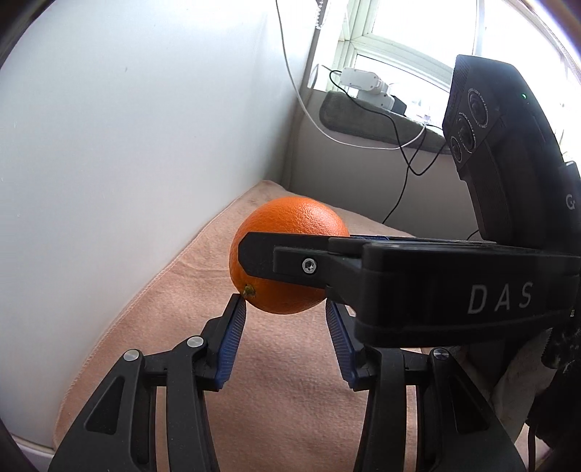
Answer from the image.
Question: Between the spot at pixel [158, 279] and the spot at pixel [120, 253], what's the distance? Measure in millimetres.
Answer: 65 mm

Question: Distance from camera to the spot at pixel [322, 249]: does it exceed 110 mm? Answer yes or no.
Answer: no

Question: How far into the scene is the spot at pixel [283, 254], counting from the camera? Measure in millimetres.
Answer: 80 mm

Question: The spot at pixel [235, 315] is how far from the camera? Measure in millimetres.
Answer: 100 mm

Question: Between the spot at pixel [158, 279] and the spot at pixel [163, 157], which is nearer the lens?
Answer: the spot at pixel [163, 157]

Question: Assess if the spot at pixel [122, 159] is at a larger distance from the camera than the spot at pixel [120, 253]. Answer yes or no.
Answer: no

